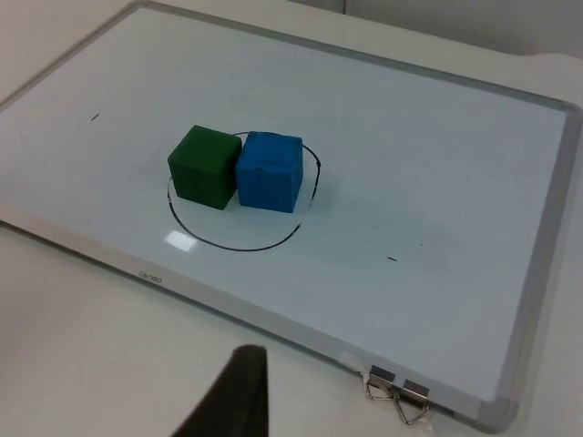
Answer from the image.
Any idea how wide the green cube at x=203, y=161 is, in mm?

About 60 millimetres

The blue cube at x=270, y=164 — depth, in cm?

About 47.5 centimetres

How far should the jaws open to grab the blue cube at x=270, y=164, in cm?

About 6.1 centimetres

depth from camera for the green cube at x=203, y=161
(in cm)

About 48.3 centimetres

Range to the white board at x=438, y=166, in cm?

About 54.5 centimetres

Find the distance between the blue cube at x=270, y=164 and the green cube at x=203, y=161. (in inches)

About 2.3 inches

